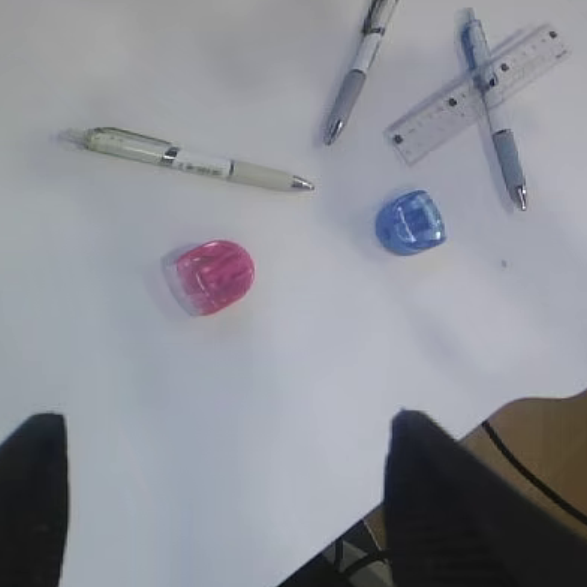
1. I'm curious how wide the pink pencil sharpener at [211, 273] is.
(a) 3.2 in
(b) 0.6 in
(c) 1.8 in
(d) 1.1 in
c
